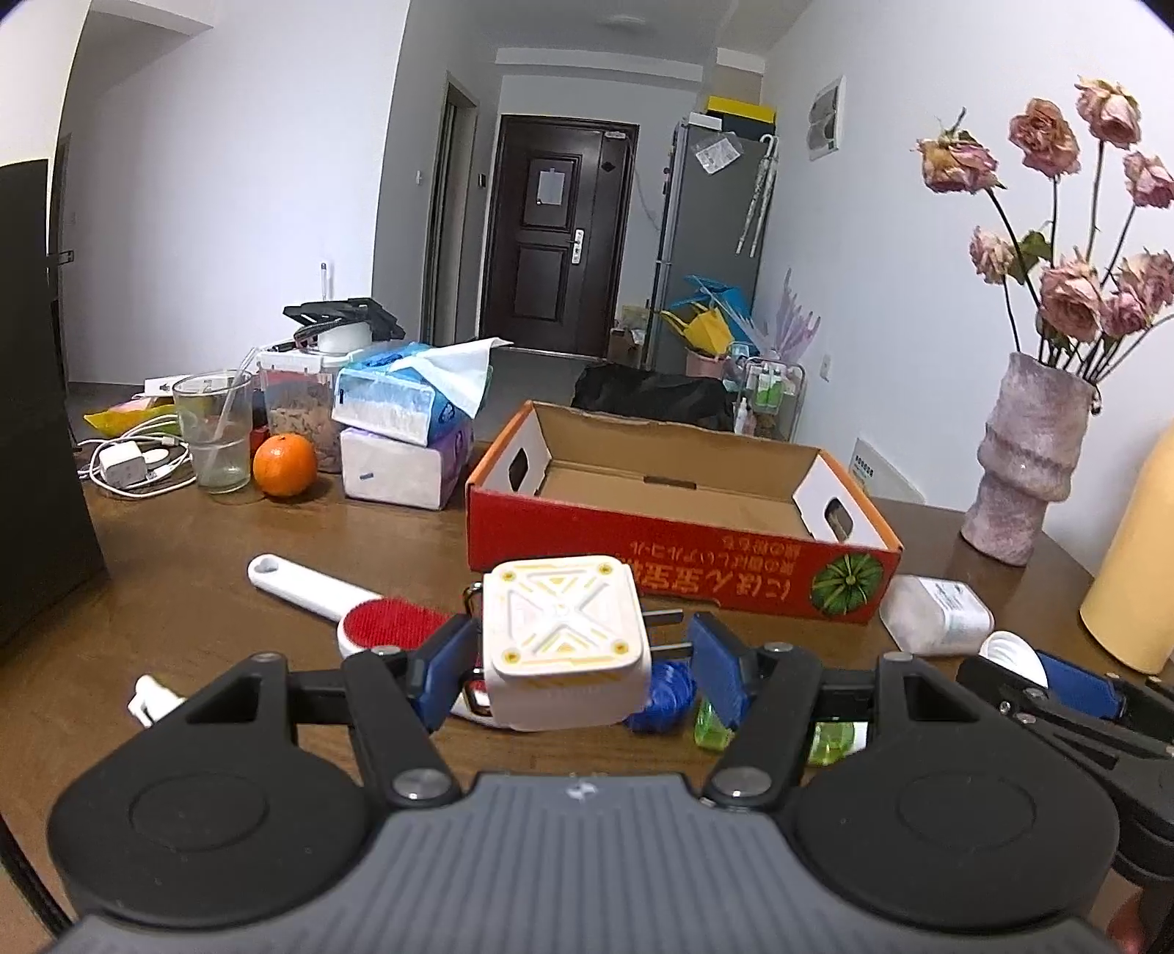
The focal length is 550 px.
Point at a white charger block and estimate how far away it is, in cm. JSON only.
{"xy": [564, 637], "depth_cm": 13.0}
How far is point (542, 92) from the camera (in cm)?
371.7
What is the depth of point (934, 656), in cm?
35.1
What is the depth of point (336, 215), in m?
2.29
